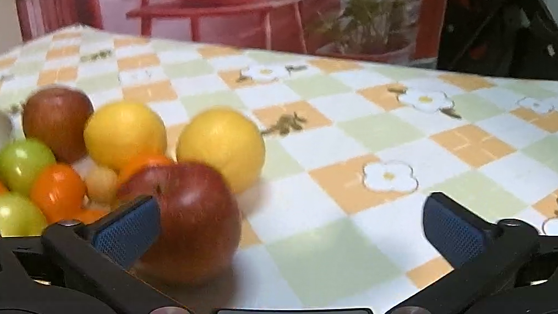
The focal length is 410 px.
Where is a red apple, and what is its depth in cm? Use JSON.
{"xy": [198, 241], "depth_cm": 16.9}
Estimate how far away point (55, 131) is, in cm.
26.7
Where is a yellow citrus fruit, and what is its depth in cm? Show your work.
Pixel: (223, 139)
Edge pixels: (187, 124), (262, 167)
Span in pixels = √((262 − 187)² + (167 − 124)²) = 86 px
True span ≈ 5.4 cm
Distance from the camera = focal length × true span / span in pixels = 410 × 5.4 / 86 = 25.7 cm
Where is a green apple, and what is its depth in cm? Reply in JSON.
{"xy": [24, 158], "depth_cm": 23.3}
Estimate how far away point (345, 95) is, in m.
0.412
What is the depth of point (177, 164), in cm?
19.7
